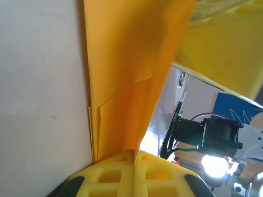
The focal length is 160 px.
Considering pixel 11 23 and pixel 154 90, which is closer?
pixel 11 23

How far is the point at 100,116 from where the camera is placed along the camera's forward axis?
72 millimetres

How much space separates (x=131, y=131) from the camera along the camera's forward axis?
9.4cm

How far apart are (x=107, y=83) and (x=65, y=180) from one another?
4.3 centimetres

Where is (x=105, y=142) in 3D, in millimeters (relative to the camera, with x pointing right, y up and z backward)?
(-13, -22, -81)

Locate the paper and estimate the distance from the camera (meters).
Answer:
(123, 82), 0.078 meters

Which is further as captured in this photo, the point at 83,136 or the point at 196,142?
the point at 196,142

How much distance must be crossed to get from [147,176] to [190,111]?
706mm

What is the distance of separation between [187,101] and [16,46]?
733mm

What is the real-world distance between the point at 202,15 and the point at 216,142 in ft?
1.177

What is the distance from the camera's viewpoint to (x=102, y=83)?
0.067m

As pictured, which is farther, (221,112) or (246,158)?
(221,112)

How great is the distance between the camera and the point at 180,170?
0.066 metres

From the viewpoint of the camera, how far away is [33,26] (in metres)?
0.039

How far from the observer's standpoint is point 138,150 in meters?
0.080

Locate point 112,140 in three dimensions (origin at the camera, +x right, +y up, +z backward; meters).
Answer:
(-0.010, -0.022, -0.086)

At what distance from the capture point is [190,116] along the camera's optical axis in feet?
2.416

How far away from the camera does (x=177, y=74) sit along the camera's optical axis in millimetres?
315
